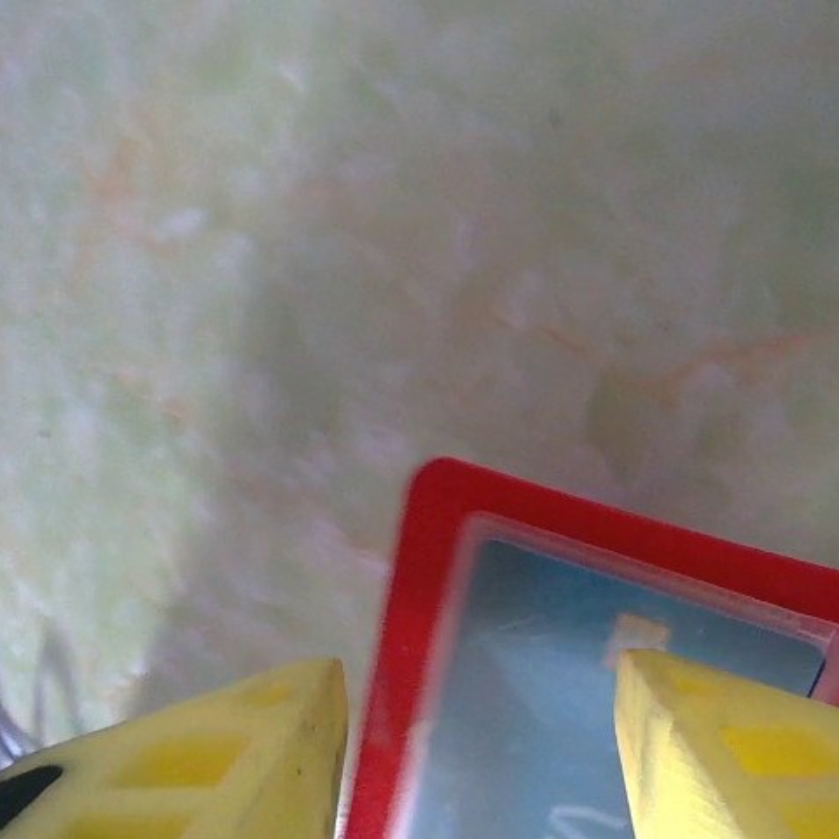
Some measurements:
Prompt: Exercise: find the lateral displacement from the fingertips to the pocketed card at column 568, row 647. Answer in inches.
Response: 0.6 in right or so.

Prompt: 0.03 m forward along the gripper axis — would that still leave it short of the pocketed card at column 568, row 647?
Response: No.

